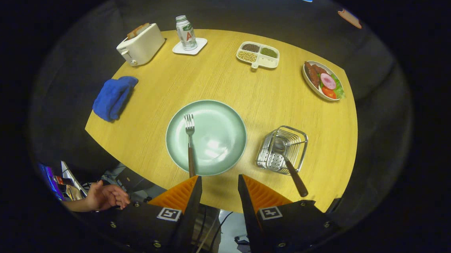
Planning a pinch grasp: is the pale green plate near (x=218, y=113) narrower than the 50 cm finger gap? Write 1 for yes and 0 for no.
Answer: 1
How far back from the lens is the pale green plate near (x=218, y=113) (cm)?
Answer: 34.4 cm.
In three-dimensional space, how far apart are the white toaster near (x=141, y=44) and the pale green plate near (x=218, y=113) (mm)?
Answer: 461 mm.
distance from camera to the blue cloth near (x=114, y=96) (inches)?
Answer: 12.0 in.
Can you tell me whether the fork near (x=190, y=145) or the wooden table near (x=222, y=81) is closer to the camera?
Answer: The fork.
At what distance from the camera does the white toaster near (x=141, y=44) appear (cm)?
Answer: 33.8 cm.
